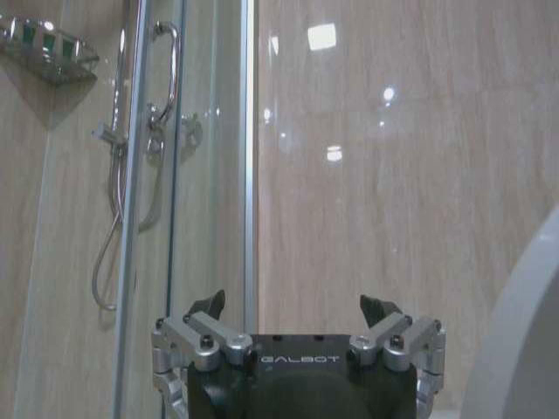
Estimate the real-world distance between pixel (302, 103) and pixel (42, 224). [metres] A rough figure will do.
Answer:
About 0.98 metres, straight-line.
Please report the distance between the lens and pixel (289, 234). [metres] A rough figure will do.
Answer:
0.84 metres or so.
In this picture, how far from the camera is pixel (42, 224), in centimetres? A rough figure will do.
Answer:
Close to 101 centimetres.
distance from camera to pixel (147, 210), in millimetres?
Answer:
Roughly 444 millimetres.
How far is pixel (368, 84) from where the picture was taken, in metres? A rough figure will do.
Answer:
I'd estimate 0.86 metres.
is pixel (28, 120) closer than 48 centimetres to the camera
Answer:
no
